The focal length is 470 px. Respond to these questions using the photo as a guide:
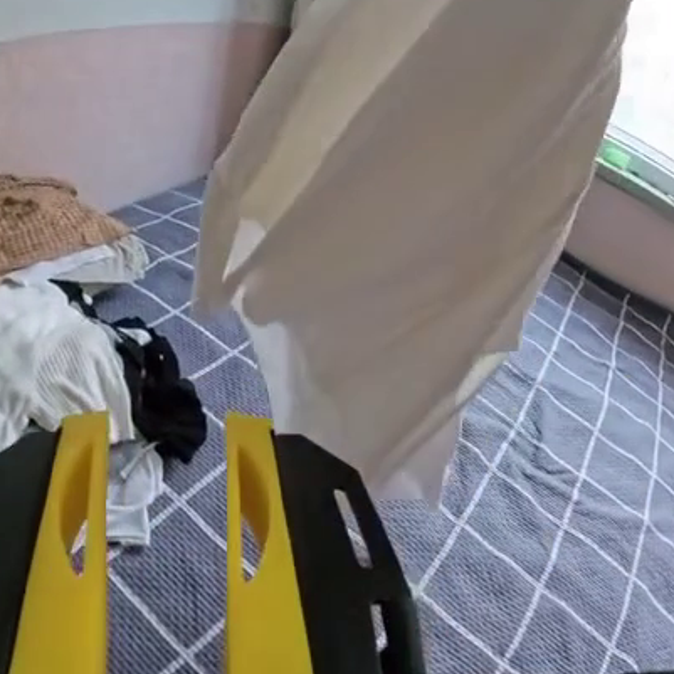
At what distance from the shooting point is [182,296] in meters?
1.126

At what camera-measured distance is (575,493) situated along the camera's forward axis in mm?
1005

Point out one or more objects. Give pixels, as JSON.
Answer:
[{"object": "bed", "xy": [631, 474]}, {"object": "white short sleeve", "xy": [429, 103]}]

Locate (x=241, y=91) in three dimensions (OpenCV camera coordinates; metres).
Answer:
(-0.308, -0.971, 1.739)

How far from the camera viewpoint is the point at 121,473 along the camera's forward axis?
0.646 meters

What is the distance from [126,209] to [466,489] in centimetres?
128.9

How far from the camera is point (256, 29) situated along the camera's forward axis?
1.640 metres

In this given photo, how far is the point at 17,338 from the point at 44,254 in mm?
300

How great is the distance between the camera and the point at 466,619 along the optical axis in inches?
28.19

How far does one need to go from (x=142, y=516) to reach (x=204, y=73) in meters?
1.513

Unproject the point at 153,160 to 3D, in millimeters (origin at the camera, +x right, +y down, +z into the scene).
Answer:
(-588, -632, 1512)

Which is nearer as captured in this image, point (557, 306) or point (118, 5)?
point (118, 5)

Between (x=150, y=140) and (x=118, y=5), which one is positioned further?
(x=150, y=140)

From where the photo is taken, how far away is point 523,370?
1258 millimetres

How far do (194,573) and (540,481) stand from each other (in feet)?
2.501

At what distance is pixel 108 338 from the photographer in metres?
0.730

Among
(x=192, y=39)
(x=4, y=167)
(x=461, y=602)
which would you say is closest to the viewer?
(x=461, y=602)

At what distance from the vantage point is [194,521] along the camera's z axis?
0.693 metres
